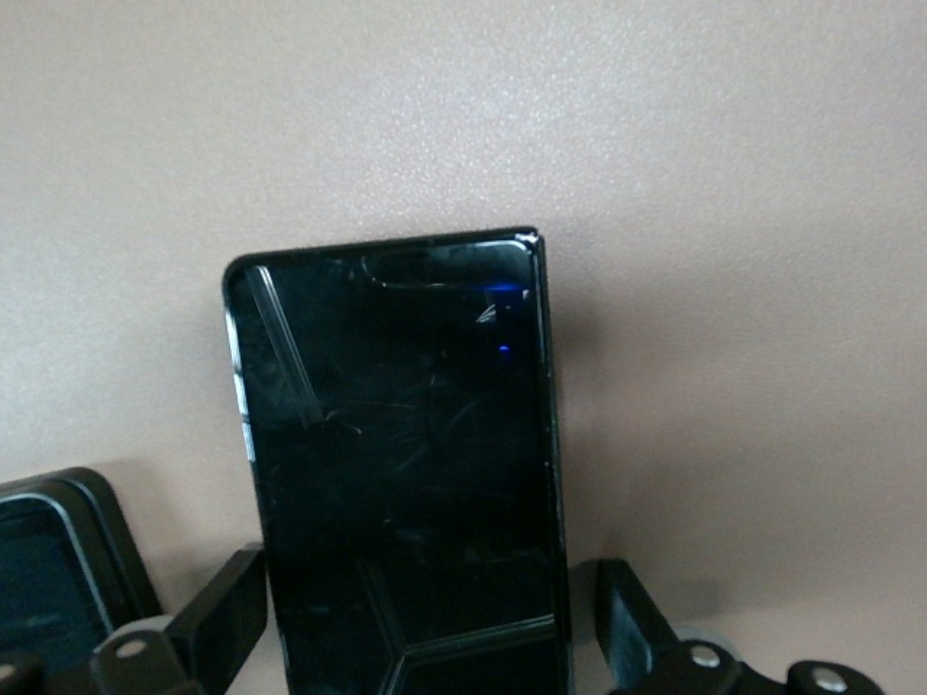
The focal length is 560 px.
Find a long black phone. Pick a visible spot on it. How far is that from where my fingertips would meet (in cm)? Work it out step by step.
Where the fingertips would meet: at (432, 566), depth ≈ 16.4 cm
Long black phone: at (399, 464), depth ≈ 12.3 cm
Forward = object depth − fingertip depth = 12.3 − 16.4 = -4.1 cm
Right of the fingertips ≈ -0.5 cm
Down from the fingertips ≈ -3.8 cm
Distance = √(forward² + right² + down²) = √((-4.1)² + (-0.5)² + (-3.8)²) = 5.6 cm
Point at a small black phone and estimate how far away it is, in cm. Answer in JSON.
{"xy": [58, 558], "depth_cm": 13.4}
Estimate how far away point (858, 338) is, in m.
0.125
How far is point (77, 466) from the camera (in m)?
0.146
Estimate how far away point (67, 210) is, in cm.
13.2
